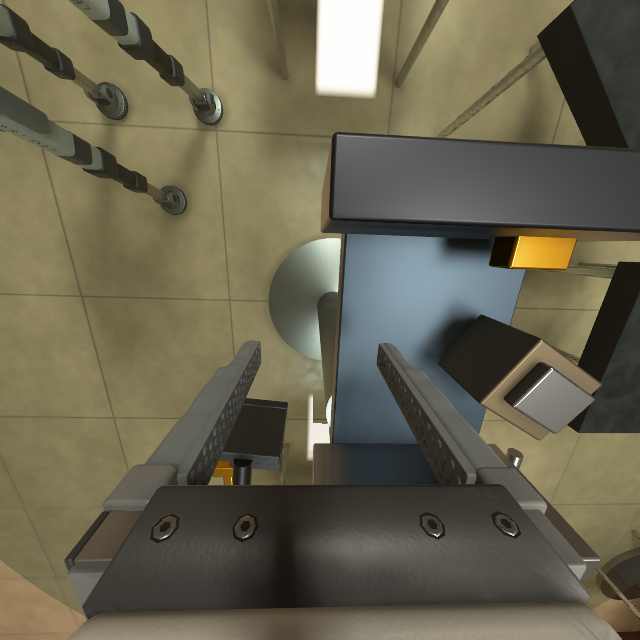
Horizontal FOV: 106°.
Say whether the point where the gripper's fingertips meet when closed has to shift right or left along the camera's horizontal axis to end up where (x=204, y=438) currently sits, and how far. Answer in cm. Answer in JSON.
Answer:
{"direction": "left", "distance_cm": 3.9}

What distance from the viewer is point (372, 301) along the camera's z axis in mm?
210

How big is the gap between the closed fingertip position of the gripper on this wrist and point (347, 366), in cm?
7.1

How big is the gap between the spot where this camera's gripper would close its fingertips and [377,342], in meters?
0.077

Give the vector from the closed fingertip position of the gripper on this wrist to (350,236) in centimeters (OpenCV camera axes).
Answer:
(2.5, -9.1, 2.7)

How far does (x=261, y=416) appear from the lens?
0.242 m

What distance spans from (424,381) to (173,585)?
0.363ft

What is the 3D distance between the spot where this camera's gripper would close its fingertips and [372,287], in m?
0.079

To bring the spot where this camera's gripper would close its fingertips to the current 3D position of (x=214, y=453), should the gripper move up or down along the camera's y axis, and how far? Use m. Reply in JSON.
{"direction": "down", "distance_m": 0.025}

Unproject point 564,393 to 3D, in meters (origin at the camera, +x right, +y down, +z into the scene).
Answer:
(0.163, 0.049, 0.159)

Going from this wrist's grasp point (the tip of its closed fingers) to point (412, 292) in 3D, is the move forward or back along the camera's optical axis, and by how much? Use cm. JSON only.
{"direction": "forward", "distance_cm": 4.2}

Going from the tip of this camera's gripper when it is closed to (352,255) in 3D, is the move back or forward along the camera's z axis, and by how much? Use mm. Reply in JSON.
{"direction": "forward", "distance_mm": 31}

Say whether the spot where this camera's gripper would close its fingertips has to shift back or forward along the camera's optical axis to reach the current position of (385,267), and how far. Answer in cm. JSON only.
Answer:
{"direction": "forward", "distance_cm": 3.5}

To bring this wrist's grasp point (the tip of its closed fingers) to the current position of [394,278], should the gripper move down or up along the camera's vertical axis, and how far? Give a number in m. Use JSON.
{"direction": "up", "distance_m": 0.059}

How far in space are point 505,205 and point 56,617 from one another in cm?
314.7

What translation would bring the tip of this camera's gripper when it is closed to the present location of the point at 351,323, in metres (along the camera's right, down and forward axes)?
(0.029, -0.020, 0.049)

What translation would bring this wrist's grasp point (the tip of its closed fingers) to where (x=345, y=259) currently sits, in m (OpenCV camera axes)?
(0.021, -0.073, 0.032)

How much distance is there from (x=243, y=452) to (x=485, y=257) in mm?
261

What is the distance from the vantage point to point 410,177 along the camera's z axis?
91 mm

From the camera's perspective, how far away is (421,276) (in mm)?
205
